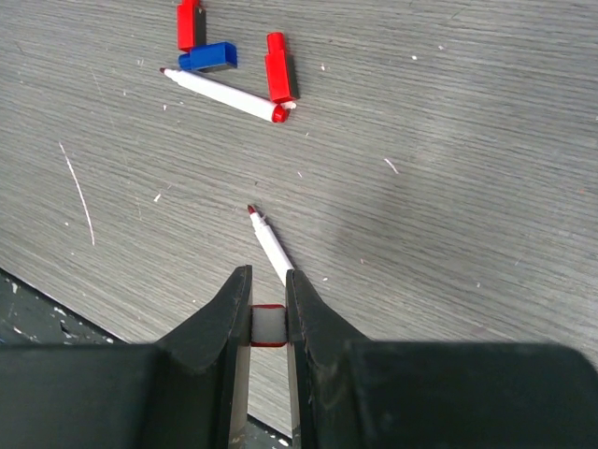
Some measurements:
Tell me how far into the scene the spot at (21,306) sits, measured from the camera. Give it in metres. Roughly 0.333 metres from the viewpoint.
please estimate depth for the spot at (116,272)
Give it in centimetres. Its depth is about 28.4 centimetres.
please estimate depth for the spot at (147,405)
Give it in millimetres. Maybe 37 millimetres.
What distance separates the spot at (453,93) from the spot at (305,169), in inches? About 3.2 inches apart.
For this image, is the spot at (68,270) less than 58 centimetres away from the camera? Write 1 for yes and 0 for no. 1
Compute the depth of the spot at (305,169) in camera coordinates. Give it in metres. Approximately 0.220 metres.
